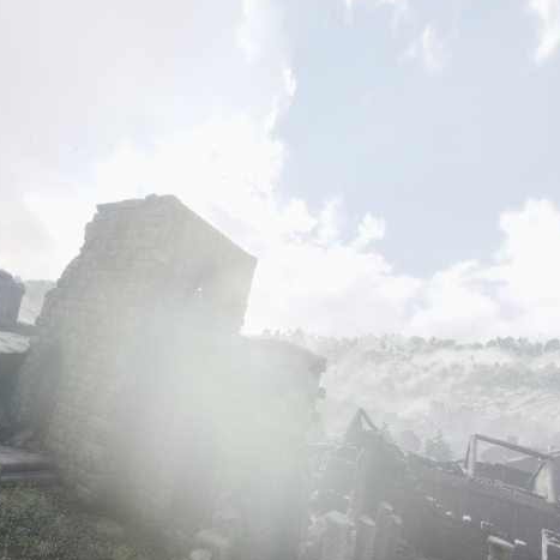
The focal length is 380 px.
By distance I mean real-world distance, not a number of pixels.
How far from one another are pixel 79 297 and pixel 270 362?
835cm

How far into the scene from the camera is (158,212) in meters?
13.6

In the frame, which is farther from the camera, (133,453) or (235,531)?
(133,453)

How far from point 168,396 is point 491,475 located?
32960mm

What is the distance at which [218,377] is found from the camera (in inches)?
449

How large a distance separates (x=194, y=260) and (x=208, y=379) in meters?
5.06

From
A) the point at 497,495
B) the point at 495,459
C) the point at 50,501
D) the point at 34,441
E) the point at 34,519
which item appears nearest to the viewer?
the point at 34,519

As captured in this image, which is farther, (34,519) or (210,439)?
(210,439)

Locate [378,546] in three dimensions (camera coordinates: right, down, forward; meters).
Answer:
(3.71, 10.20, 14.03)

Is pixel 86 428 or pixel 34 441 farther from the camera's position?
pixel 34 441

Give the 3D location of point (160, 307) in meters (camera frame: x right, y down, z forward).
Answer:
(-4.27, 1.02, 13.19)

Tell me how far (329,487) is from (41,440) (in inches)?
857

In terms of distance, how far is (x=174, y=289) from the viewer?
1379cm

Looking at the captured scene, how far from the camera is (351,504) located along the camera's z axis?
70.2ft

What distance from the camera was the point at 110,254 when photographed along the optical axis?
14.2 meters

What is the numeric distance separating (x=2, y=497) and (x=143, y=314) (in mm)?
6227

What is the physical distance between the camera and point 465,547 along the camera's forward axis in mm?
20069

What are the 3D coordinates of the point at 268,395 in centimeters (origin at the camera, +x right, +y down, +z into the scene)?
(-37, 326, 1047)

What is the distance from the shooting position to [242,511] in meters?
9.54

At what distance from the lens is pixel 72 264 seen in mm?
15087

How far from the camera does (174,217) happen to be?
13748 mm

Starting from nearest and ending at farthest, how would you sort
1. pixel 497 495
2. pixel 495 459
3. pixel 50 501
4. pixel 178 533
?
pixel 50 501 < pixel 178 533 < pixel 497 495 < pixel 495 459

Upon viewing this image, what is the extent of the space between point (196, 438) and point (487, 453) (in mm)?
57599
